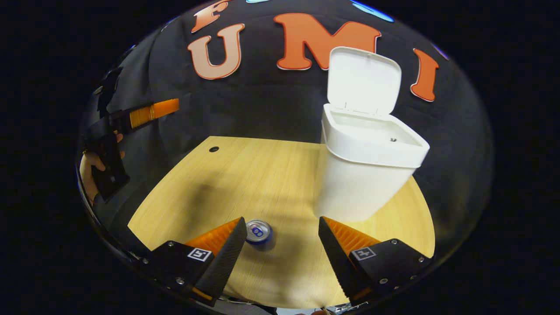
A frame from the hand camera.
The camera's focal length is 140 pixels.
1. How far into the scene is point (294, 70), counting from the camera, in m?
0.378
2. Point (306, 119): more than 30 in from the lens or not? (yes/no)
No.
